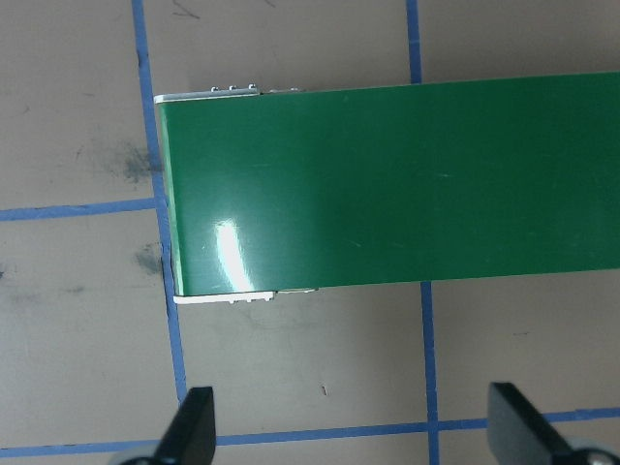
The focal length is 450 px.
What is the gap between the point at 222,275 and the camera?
0.354 meters

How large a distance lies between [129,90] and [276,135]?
0.163 meters

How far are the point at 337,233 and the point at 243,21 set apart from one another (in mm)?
212

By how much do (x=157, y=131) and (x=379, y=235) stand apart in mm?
226

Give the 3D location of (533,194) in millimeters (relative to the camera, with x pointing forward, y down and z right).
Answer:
(347, -28, 169)

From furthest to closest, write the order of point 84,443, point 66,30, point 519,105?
1. point 84,443
2. point 66,30
3. point 519,105

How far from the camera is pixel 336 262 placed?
13.85 inches

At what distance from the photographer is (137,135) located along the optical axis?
0.413m

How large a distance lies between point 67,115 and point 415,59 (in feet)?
1.056

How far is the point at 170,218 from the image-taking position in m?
0.355

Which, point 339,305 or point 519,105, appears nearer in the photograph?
point 519,105

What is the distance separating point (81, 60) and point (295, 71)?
0.641 ft

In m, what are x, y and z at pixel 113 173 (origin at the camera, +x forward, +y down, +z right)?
(0.417, -0.052, -0.188)

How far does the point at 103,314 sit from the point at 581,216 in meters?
0.430

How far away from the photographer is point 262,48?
403 millimetres

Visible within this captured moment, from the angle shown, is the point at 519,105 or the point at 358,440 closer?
the point at 519,105

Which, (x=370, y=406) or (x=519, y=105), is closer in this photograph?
(x=519, y=105)

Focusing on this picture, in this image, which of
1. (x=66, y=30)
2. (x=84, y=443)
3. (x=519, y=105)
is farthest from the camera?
(x=84, y=443)

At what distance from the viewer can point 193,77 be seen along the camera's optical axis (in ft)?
1.333

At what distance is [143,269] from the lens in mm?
426

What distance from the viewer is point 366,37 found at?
1.313 feet

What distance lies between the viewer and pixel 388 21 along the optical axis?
0.398 m

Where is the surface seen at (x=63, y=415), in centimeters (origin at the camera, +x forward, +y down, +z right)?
(44.3, 18.4, -25.1)
